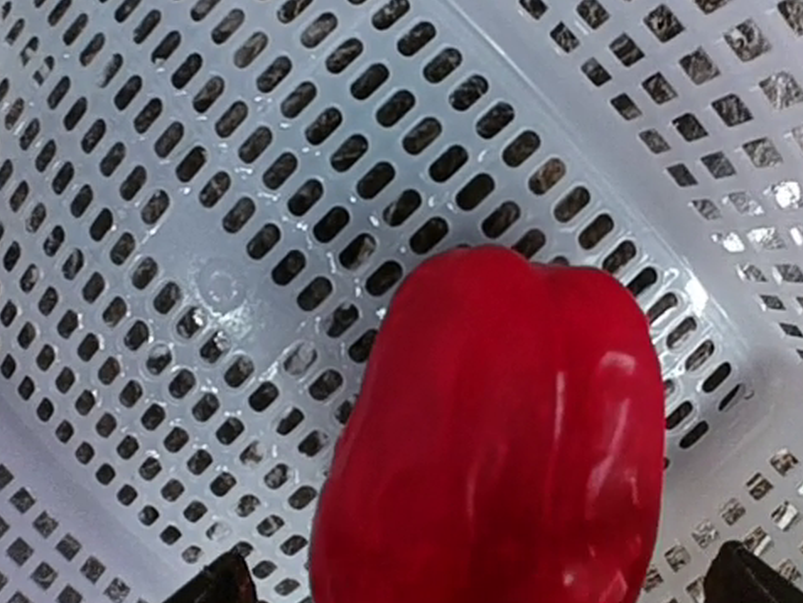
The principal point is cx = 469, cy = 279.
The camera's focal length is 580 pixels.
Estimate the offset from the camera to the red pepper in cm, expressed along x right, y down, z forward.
(0.3, 3.9, 9.3)
